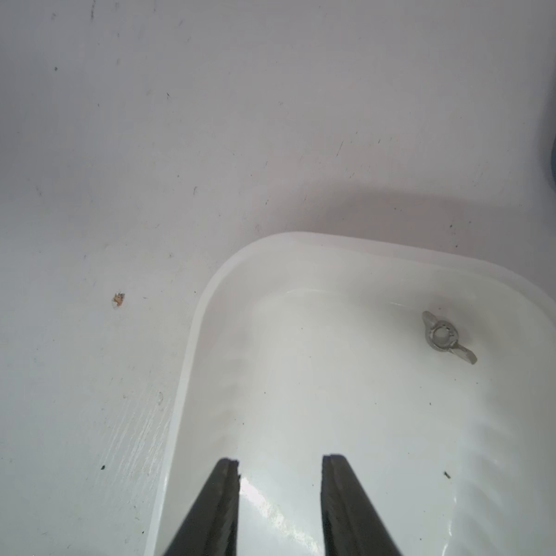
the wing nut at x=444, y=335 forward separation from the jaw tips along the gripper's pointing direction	87 mm
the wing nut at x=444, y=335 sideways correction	Right: 108 mm
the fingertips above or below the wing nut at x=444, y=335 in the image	Below
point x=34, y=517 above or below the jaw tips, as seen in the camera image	Below
